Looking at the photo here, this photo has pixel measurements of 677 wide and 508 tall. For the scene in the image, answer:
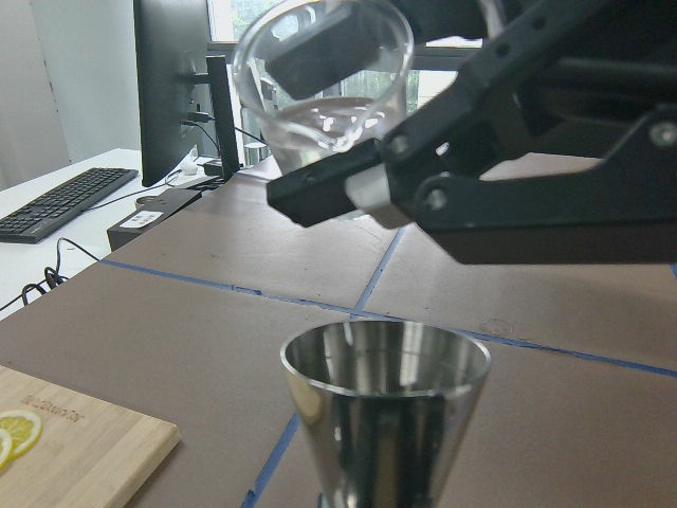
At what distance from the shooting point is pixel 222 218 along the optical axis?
866mm

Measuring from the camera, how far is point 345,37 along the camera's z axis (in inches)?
5.96

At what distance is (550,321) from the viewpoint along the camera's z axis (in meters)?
0.591

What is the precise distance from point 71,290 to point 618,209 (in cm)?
69.5

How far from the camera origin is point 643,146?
0.100 metres

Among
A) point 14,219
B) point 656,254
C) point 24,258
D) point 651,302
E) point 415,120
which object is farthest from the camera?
point 14,219

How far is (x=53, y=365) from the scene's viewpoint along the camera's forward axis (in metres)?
0.522

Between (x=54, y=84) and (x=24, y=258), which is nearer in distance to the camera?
(x=24, y=258)

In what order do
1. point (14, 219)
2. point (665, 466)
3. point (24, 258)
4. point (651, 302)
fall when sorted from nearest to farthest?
1. point (665, 466)
2. point (651, 302)
3. point (24, 258)
4. point (14, 219)

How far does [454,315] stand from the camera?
603 mm

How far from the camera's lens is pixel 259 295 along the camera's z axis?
25.32 inches

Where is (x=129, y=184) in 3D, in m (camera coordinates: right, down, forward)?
(-0.564, -0.194, 1.323)

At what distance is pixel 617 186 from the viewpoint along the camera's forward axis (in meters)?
0.100

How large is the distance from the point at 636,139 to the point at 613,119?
0.072 feet

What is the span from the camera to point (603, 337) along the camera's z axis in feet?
1.847

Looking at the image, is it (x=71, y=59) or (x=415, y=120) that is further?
(x=71, y=59)

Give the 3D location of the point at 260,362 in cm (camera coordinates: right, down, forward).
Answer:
(-8.4, 11.3, 52.6)

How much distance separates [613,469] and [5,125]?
99.70 inches

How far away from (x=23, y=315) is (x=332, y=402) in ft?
1.870

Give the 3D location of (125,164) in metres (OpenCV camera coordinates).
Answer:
(-0.643, -0.277, 1.479)

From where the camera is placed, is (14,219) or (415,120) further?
(14,219)

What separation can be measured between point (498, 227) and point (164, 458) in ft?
1.288

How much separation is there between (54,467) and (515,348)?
45.4 centimetres
